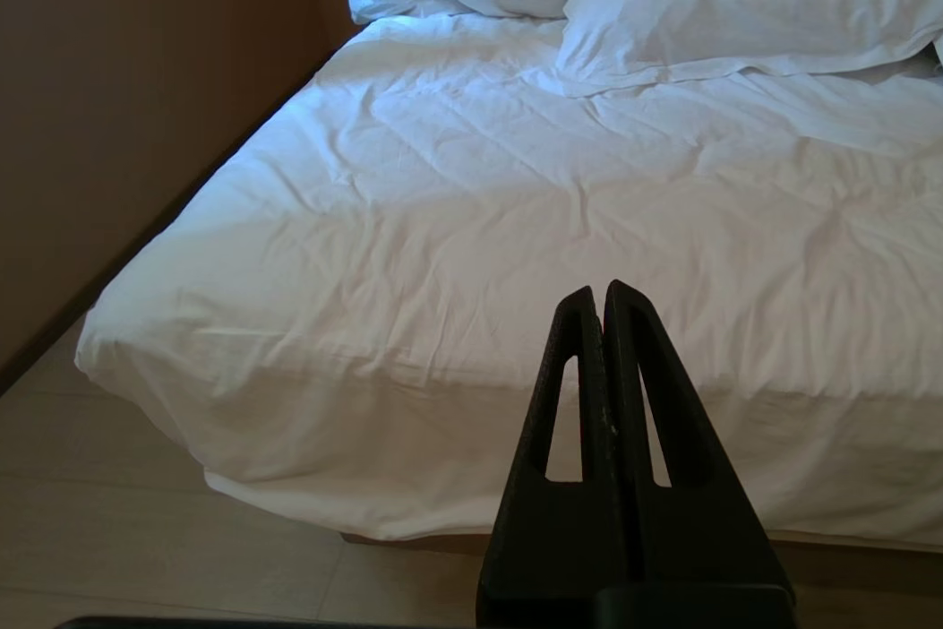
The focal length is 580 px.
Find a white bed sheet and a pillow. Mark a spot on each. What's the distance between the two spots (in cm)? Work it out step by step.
White bed sheet: pixel (856, 222), depth ≈ 67.4 cm
Pillow: pixel (638, 41), depth ≈ 98.7 cm
Offset in the image plane ≈ 41.9 cm
Depth offset = 98.7 − 67.4 = 31.3 cm
Straight-line distance = √(offset in the image plane² + depth offset²) = √(41.9² + 31.3²) = 52.3 cm
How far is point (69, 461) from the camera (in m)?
1.259
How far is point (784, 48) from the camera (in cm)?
98.9
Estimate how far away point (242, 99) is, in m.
2.170
